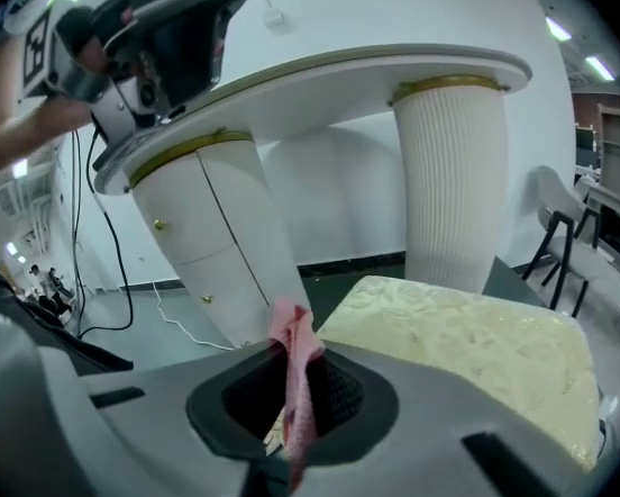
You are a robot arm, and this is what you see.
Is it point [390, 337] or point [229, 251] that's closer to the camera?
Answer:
Point [390, 337].
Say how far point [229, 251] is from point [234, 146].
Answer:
25.7cm.
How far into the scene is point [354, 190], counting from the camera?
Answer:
78.5cm.
